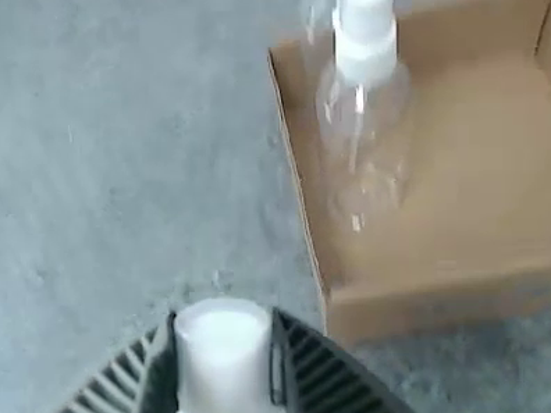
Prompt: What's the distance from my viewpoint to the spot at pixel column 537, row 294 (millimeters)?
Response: 279 mm

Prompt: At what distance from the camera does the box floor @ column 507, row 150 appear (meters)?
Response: 0.345 m

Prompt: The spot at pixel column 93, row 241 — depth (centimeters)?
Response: 34.3 cm

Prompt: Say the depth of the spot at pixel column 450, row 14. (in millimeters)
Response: 341 mm

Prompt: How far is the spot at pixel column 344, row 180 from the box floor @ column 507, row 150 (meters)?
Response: 0.095 m

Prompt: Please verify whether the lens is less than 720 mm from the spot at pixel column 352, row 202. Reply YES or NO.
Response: YES

